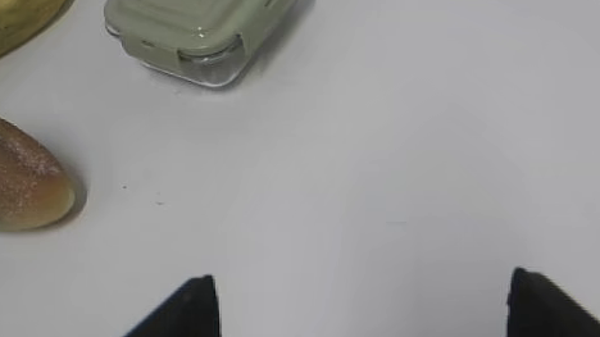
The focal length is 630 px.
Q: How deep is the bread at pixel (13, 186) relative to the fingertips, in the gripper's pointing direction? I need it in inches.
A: Approximately 9.2 in
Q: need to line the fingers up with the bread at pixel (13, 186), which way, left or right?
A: Left
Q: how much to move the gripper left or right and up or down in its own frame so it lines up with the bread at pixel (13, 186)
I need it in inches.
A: Left: 7.6 in, then down: 3.0 in
